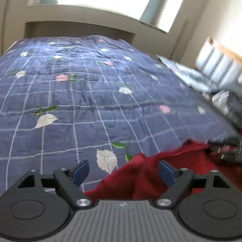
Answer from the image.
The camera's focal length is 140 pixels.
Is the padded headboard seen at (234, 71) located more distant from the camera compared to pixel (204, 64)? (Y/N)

N

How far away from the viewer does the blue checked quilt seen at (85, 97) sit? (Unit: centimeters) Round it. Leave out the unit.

37

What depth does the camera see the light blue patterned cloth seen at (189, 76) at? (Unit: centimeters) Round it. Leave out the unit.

110

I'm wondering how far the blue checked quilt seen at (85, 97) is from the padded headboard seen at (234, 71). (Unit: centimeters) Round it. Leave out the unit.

164

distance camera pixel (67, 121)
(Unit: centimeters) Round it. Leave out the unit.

29

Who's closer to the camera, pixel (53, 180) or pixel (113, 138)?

pixel (53, 180)

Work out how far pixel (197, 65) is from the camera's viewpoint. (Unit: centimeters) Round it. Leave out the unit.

154

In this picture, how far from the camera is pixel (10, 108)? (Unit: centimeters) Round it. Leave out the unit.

26

